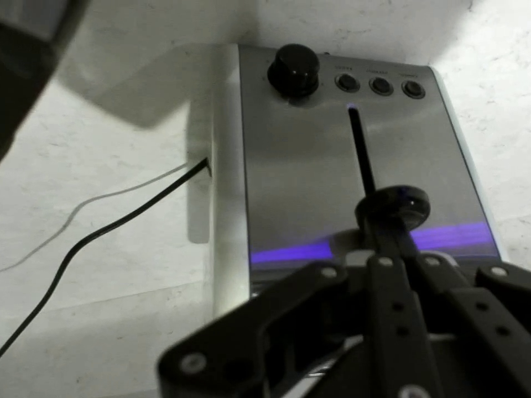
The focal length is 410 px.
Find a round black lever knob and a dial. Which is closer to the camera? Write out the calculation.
Round black lever knob: at (415, 203), depth ≈ 16.1 cm
Dial: at (295, 68), depth ≈ 21.7 cm
Compare the depths: 16.1 < 21.7
Answer: round black lever knob
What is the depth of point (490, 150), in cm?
41.3
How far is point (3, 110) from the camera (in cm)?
9.2
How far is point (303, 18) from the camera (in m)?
0.254
